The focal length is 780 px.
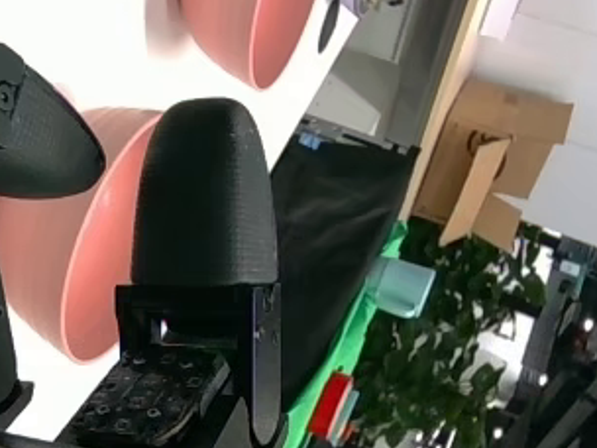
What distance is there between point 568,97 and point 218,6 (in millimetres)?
2019

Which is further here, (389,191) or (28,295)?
(389,191)

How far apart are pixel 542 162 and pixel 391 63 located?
528 mm

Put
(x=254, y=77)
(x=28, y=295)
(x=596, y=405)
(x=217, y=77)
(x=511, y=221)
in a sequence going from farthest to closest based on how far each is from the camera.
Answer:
(x=596, y=405), (x=511, y=221), (x=217, y=77), (x=254, y=77), (x=28, y=295)

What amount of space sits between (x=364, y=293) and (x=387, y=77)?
3.591 ft

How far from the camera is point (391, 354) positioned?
12.318ft

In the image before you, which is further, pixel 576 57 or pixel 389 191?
pixel 576 57

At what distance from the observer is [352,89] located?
218.7cm

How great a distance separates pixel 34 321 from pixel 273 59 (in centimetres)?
23.7

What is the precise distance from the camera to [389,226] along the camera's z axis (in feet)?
3.975

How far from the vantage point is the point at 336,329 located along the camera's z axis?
114.3 centimetres

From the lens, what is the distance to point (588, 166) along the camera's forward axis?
2417 millimetres

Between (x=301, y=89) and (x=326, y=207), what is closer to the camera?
(x=301, y=89)

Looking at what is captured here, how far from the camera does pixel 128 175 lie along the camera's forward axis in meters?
0.392

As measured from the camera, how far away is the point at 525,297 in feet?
13.248

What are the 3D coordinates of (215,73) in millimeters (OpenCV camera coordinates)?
(-62, -109, 577)

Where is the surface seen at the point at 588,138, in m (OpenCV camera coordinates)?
(0.804, -0.233, 2.351)

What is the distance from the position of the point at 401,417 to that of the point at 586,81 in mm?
2207

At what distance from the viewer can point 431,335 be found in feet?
12.498

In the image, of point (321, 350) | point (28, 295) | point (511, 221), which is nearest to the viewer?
point (28, 295)

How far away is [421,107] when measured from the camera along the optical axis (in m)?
2.205

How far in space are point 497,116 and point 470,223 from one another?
0.306 meters

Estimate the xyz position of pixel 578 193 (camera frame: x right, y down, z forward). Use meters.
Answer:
(0.832, -0.084, 2.498)
